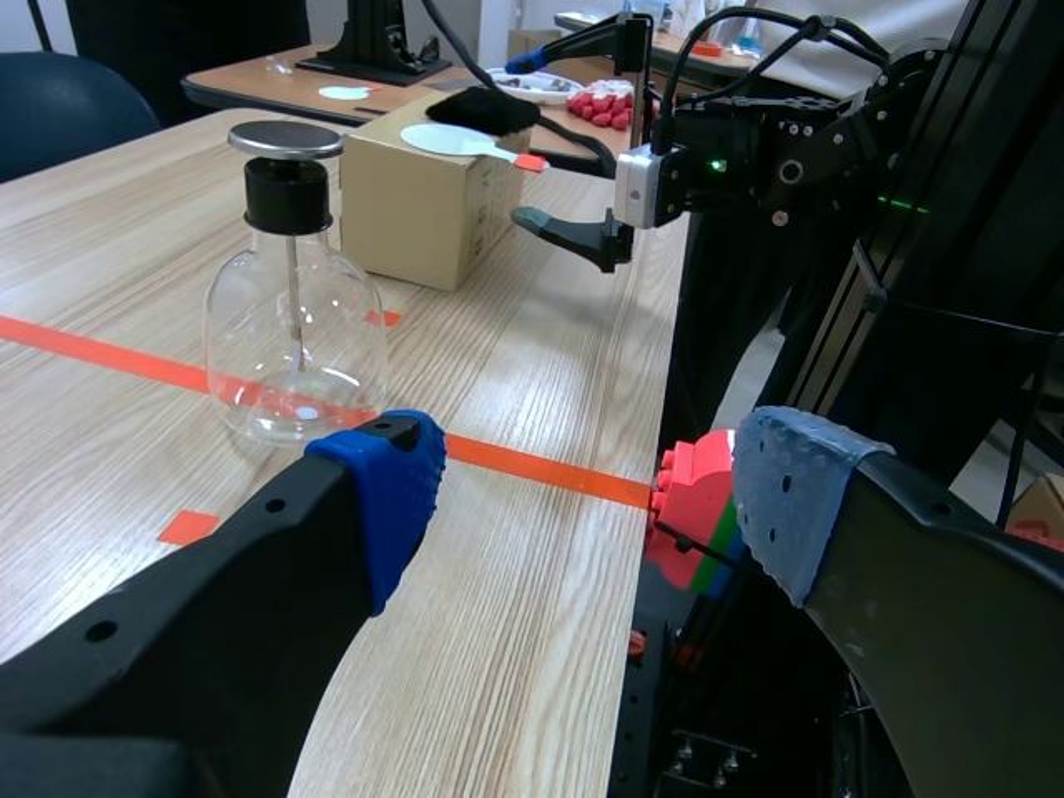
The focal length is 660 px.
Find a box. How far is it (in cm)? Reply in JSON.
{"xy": [426, 215], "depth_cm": 48.1}
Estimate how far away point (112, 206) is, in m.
0.559
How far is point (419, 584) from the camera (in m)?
0.295
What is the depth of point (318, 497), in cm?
9.5
